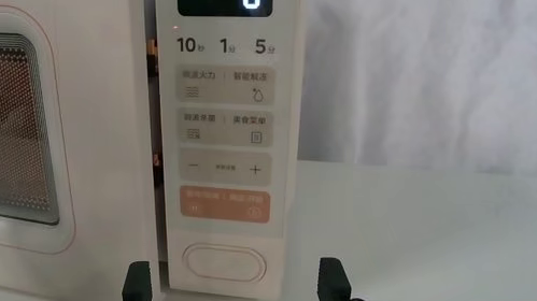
how far away is the button at (209, 260) from the camera in this shot
a) 0.29 meters
b) 0.03 meters
c) 0.14 meters
d) 0.07 meters
a)

What's the biggest dimension of the button at (209, 260)?
a) 0.06 meters
b) 0.12 meters
c) 0.01 meters
d) 0.03 meters
a)

Taking depth into account, what's the distance between the white cloth at (434, 43) and the button at (209, 260)?
a) 0.29 meters
b) 0.44 meters
b)

